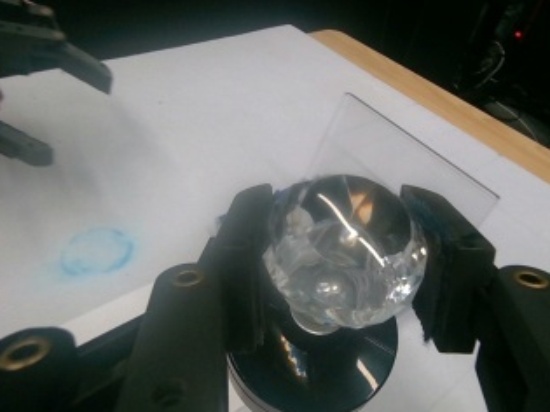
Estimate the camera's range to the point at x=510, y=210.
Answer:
about 13.3 inches
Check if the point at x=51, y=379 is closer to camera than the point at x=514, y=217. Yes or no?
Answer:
yes
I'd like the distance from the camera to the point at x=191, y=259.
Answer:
about 11.3 inches
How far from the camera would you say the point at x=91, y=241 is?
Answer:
about 11.6 inches
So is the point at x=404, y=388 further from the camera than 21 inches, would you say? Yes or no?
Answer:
no
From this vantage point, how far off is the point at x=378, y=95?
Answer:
about 18.8 inches
